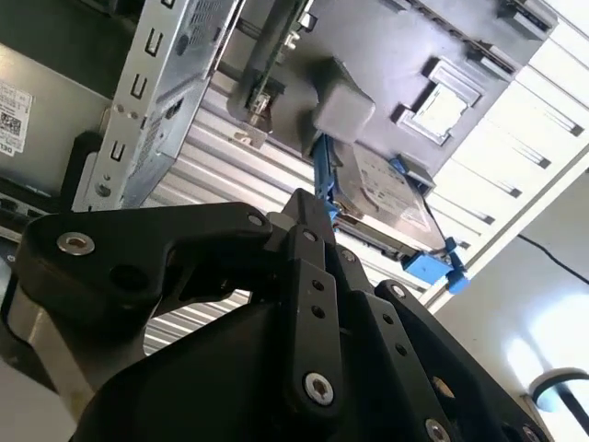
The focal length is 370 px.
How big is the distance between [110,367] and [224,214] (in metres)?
0.048

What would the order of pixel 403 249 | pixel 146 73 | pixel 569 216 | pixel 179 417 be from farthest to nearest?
1. pixel 569 216
2. pixel 403 249
3. pixel 146 73
4. pixel 179 417

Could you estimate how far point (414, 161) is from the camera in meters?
0.364

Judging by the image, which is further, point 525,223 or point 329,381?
point 525,223

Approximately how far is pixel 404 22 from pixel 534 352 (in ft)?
6.060

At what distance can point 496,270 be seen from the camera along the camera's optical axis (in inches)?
54.72

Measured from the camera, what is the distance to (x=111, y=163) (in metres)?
0.195

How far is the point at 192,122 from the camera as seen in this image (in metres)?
0.355

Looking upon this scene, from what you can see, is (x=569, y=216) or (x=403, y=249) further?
(x=569, y=216)

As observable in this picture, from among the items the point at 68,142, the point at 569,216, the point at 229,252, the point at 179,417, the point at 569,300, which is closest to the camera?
the point at 179,417

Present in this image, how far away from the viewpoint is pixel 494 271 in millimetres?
1391

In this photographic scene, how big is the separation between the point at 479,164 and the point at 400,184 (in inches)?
4.56

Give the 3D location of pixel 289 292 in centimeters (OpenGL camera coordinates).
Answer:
(-0.1, -1.7, -8.6)

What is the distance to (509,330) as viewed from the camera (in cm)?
156.1

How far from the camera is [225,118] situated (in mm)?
353

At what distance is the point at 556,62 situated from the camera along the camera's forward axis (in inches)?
12.72

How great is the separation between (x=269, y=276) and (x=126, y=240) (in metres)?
0.041

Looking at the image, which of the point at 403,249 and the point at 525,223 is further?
the point at 525,223

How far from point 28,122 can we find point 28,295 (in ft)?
0.580

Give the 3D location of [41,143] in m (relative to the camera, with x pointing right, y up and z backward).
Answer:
(-0.144, 0.044, -0.205)

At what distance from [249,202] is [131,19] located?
19.8cm

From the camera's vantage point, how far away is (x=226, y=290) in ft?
0.345

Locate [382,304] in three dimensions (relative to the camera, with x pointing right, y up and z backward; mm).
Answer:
(24, -22, -97)
